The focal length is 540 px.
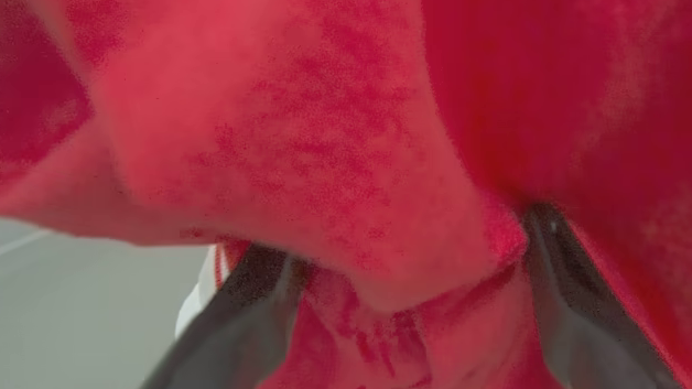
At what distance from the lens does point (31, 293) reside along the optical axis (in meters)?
0.701

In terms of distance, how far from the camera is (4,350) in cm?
66.0

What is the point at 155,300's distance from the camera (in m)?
0.658

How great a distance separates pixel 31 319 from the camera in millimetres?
684
